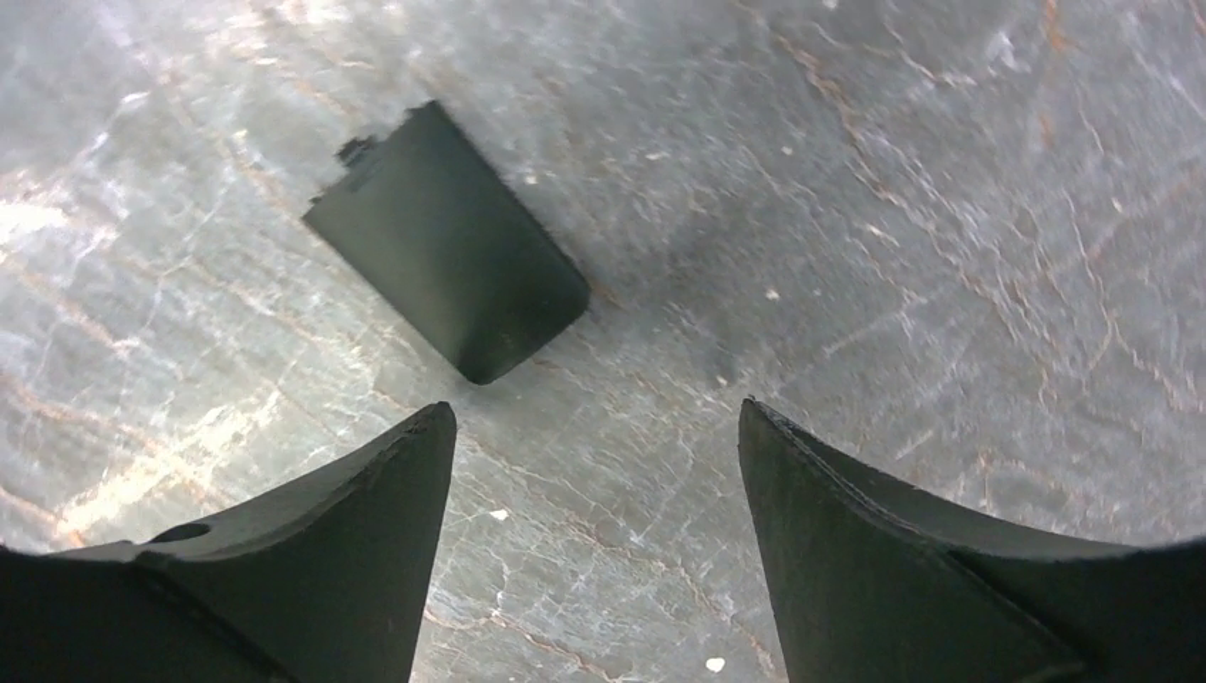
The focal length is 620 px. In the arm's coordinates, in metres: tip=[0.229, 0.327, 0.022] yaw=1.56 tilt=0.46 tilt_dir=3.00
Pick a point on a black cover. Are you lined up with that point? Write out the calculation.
Black cover: pixel (420, 216)
Spot straight below the gripper: (592, 392)
Gap right in the picture ~ -0.037 m
Gap up in the picture ~ 0.048 m
Picture right, in the arm's axes = (cos(yaw), sin(yaw)) = (cos(1.56), sin(1.56)) = (0.011, 1.000)
Picture up, in the arm's axes = (-sin(yaw), cos(yaw)) = (-1.000, 0.011)
Move = gap right * picture right + gap up * picture up = -0.037 * (0.011, 1.000) + 0.048 * (-1.000, 0.011) = (-0.048, -0.036) m
New position = tip + move = (0.229, 0.327) + (-0.048, -0.036) = (0.181, 0.291) m
Distance to move = sqrt((-0.048)**2 + (-0.036)**2) = 0.060 m
Lined up (within 0.02 m)? 0.060 >= 0.02, so no
